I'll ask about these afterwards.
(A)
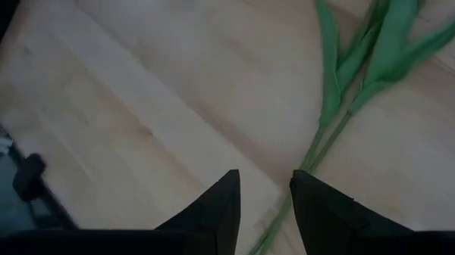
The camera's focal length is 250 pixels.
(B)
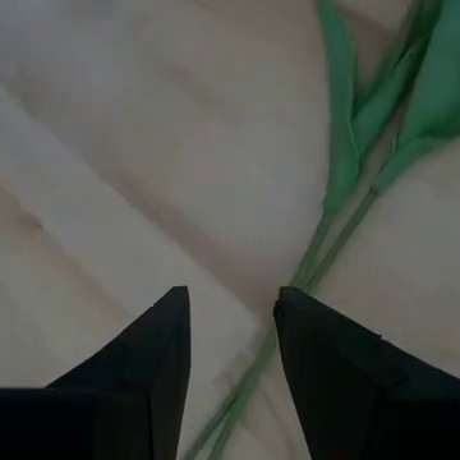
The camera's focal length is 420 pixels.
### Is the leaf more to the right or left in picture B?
right

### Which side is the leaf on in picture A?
right

